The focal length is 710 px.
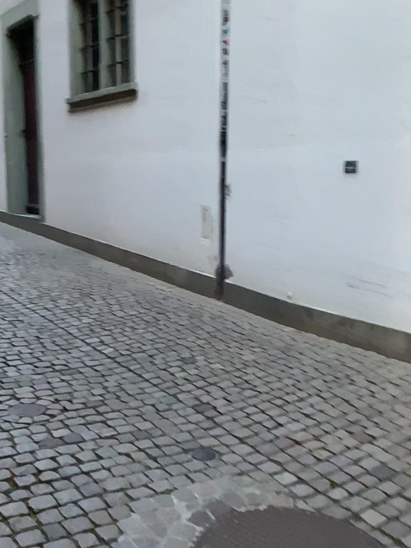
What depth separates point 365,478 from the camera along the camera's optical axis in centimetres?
306

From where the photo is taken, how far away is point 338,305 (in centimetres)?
490

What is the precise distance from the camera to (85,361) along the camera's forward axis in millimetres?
4442

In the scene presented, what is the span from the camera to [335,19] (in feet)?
15.4

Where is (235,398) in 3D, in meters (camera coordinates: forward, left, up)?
(3.93, -0.17, -0.69)

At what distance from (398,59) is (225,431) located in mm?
2525

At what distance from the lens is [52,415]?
11.7ft

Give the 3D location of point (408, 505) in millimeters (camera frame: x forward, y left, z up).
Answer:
(2858, -821, -935)

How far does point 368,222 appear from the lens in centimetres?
465

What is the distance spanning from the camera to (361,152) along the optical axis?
4.64 metres

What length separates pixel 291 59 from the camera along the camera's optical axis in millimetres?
4993

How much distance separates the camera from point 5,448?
315cm

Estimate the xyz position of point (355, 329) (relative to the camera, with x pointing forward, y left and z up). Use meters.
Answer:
(4.81, -1.02, -0.37)
